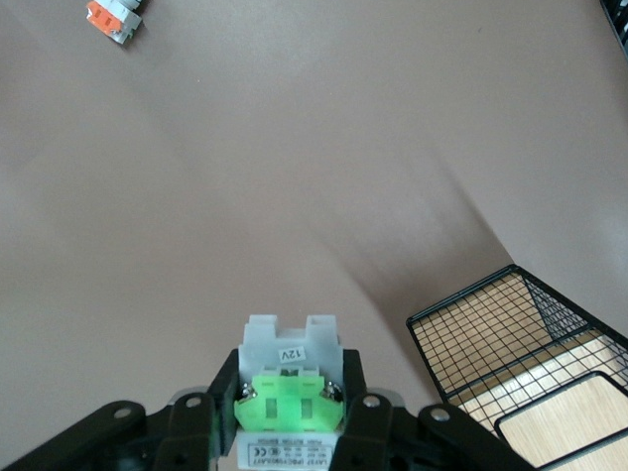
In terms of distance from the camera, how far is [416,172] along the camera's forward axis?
45.8 cm

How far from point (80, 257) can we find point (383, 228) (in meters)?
0.39

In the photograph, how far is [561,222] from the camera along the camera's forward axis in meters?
0.47

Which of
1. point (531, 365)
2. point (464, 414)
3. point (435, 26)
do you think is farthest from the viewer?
point (435, 26)

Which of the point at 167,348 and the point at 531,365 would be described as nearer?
the point at 531,365

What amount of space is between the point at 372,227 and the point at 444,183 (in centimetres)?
10.1

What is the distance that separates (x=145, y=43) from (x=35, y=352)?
434 mm

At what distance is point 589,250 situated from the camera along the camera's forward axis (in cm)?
48.1

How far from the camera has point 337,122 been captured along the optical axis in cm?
44.4

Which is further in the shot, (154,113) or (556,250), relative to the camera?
(556,250)

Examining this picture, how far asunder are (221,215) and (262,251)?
67 mm

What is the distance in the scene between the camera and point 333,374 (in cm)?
13.5

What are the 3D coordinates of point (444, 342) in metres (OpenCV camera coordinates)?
(0.150, 0.123, 0.437)

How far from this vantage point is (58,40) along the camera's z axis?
423 millimetres

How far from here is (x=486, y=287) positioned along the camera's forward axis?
486mm

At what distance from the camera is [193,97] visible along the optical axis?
438 millimetres

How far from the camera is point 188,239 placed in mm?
482

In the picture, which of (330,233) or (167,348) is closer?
(330,233)

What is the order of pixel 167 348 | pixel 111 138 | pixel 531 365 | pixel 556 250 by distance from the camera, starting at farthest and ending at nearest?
pixel 167 348 > pixel 556 250 > pixel 111 138 > pixel 531 365

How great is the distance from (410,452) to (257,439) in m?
0.05

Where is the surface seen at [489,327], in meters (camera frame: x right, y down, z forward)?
(0.193, 0.101, 0.418)

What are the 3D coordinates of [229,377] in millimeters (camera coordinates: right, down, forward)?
(-30, 50, 135)

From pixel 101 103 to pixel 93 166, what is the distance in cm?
7.3
